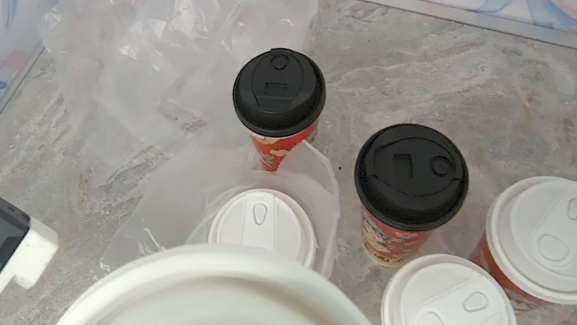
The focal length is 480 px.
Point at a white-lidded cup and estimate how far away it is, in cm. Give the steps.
Position in the image: (262, 220)
Endpoints: (218, 210), (314, 233)
Size in the image = √((314 - 218)² + (233 - 210)²) = 99 px
Real size ≈ 8.2 cm
Depth = focal length · real size / size in the image = 480 · 8.2 / 99 = 39.8 cm
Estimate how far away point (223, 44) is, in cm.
70.1
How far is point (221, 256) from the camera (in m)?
0.09
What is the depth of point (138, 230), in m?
0.61
